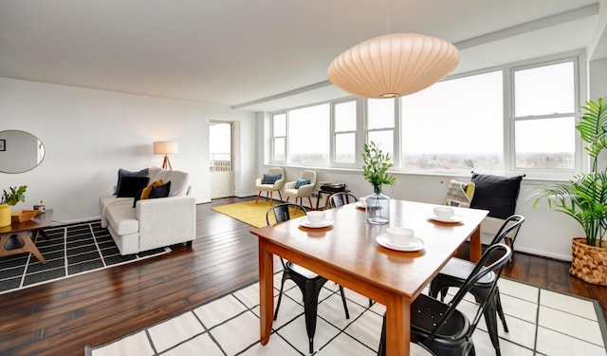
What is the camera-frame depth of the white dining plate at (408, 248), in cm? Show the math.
Opposite edges: (375, 240), (424, 245)
Real span across the view ~ 24.8 cm
Span in the image = sqrt((424 - 375)**2 + (245 - 240)**2) = 49 px
Focal length ~ 260 px
Depth = focal length * real span / span in the image = 260 * 24.8 / 49 = 131.6 cm
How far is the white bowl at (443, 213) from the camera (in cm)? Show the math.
Opposite edges: (433, 211), (454, 212)
Real span across the view ~ 14.6 cm
Span in the image = sqrt((454 - 433)**2 + (212 - 211)**2) = 21 px
Depth = focal length * real span / span in the image = 260 * 14.6 / 21 = 180.8 cm
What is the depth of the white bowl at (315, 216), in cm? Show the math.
Opposite edges: (306, 216), (325, 216)
Real span across the view ~ 12.5 cm
Span in the image = 325 - 306 = 19 px
Depth = focal length * real span / span in the image = 260 * 12.5 / 19 = 171.1 cm
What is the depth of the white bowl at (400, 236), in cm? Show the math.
Opposite edges: (387, 236), (413, 236)
Real span across the view ~ 13.2 cm
Span in the image = 413 - 387 = 26 px
Depth = focal length * real span / span in the image = 260 * 13.2 / 26 = 132.0 cm
